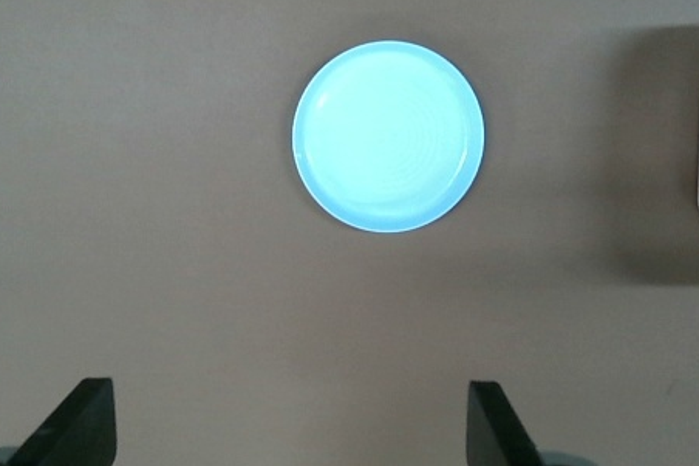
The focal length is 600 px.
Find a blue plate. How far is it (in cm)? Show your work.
Position in the image: (390, 126)
Opposite edges: (293, 136), (483, 136)
Apparent span = 483 - 293 = 190 px
Actual span ≈ 18.6 cm
Depth = focal length × actual span / apparent span = 600 × 18.6 / 190 = 58.7 cm
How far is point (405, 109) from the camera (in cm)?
59.0
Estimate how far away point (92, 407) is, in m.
0.14
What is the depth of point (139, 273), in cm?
62.8
